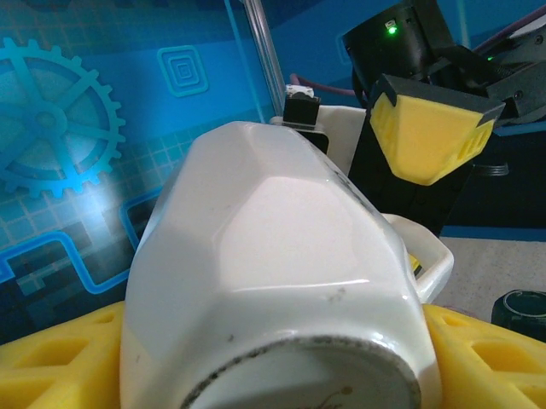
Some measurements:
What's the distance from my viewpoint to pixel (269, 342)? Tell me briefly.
The distance between the lens and pixel (269, 342) is 2.0 in.
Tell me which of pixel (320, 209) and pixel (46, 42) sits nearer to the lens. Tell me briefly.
Of pixel (320, 209) and pixel (46, 42), the camera is closer to pixel (320, 209).
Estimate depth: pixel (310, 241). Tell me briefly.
Along the camera's viewing axis, pixel (310, 241) is 2.5 in out.
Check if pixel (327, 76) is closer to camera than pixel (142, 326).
Nope.
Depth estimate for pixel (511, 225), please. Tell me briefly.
The camera is separated from pixel (511, 225) by 28.4 in.
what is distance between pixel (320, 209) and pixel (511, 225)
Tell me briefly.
The direct distance between pixel (320, 209) and pixel (511, 225) works out to 32.7 in.
